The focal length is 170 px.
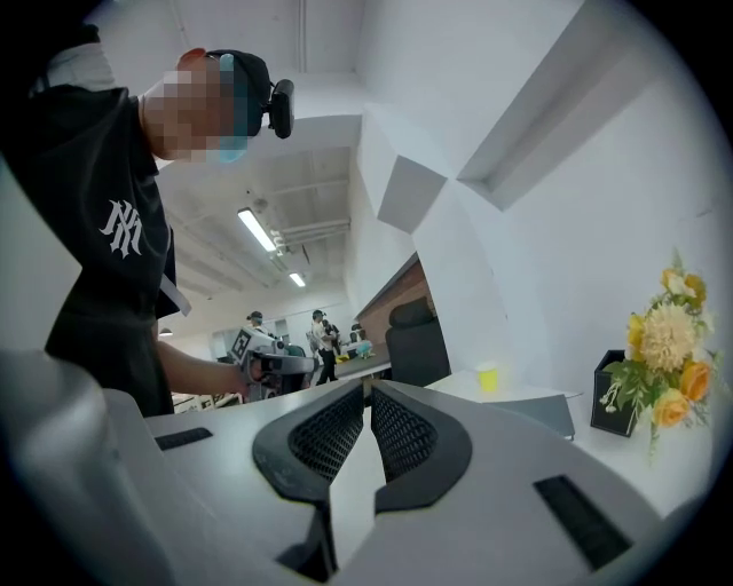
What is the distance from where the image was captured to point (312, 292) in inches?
172.10

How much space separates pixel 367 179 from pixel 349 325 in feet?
12.253

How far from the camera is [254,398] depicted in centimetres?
26.9

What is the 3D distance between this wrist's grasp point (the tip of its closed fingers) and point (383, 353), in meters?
1.617

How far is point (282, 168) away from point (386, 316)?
2.261 meters

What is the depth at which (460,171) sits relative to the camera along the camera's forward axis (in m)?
0.460

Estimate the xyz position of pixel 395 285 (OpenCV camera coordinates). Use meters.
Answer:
(0.301, -0.095, 1.712)

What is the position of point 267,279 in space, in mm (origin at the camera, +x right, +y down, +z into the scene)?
(-2558, -396, 4110)

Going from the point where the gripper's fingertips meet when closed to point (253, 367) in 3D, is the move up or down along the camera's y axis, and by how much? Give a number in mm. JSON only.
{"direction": "down", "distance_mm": 82}

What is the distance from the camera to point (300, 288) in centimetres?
434.9

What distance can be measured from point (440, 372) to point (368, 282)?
5.230 feet

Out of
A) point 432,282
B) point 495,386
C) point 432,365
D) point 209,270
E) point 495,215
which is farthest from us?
point 209,270

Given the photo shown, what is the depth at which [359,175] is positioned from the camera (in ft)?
5.261

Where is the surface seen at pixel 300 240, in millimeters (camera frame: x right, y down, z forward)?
(-1081, -899, 2682)

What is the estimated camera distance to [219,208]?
6.259 feet

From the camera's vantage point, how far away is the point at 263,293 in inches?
164.37

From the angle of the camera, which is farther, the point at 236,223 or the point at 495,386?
the point at 236,223

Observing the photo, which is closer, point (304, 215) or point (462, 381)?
point (462, 381)

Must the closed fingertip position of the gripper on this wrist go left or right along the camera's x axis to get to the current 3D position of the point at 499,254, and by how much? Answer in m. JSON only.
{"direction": "right", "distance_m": 0.436}

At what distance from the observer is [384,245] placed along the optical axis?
4.670 ft

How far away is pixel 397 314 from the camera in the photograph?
3.784 ft

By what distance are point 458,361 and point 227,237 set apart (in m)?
3.729

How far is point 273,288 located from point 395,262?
157.56 inches

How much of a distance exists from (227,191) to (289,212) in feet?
3.108

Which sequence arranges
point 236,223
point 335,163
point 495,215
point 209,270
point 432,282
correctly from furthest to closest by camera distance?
point 209,270, point 236,223, point 335,163, point 432,282, point 495,215

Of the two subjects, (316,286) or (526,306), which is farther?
(316,286)

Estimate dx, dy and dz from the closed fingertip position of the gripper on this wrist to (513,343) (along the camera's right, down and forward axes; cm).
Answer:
(44.6, 9.3, 30.2)
